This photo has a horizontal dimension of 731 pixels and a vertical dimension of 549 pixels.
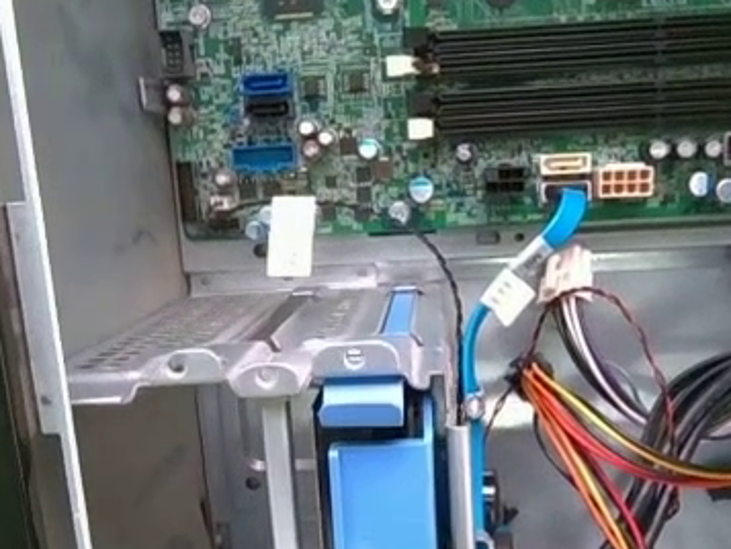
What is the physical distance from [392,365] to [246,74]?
0.165 m

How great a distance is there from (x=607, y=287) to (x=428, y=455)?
0.163 meters

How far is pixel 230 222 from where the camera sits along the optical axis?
29.1 cm

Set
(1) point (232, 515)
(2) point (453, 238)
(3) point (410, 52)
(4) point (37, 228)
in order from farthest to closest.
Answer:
(1) point (232, 515) > (2) point (453, 238) > (3) point (410, 52) > (4) point (37, 228)

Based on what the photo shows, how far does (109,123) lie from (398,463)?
0.150m

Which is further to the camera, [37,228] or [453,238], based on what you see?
[453,238]

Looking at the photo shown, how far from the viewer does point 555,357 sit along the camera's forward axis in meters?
0.303

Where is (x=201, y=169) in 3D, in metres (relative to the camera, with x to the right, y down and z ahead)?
(-0.059, -0.037, 0.297)

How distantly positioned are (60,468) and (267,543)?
0.187 m

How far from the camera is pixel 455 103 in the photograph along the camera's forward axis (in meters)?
0.283

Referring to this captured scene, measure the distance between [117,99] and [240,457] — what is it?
147 millimetres

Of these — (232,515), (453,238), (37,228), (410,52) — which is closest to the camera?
(37,228)

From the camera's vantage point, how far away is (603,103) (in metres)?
0.279

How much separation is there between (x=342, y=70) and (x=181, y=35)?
0.184 feet

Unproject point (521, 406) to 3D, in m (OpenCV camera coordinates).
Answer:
(0.061, 0.052, 0.314)

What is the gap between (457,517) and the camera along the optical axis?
0.173 m

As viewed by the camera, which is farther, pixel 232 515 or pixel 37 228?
pixel 232 515

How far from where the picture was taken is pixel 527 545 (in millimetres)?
322

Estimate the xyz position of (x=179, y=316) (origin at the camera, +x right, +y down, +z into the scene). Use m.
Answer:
(-0.061, 0.014, 0.266)

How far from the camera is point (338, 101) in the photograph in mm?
291

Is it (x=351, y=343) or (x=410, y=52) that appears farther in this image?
(x=410, y=52)

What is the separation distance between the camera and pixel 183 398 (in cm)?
30.8

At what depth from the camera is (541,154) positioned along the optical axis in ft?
0.944
